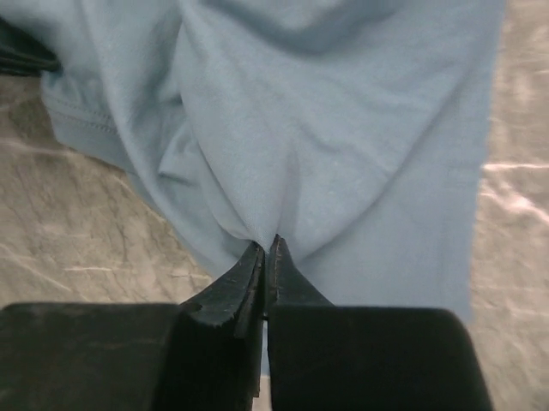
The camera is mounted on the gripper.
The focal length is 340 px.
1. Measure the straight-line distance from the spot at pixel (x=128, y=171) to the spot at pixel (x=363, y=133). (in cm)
14.6 cm
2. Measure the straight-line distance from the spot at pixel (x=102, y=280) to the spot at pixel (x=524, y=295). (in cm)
29.7 cm
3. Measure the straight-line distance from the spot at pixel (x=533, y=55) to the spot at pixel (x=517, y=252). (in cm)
13.5 cm
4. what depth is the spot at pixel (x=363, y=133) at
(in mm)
198 mm
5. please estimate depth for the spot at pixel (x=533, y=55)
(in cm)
22.3 cm
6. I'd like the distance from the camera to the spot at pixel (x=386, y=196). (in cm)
21.7 cm
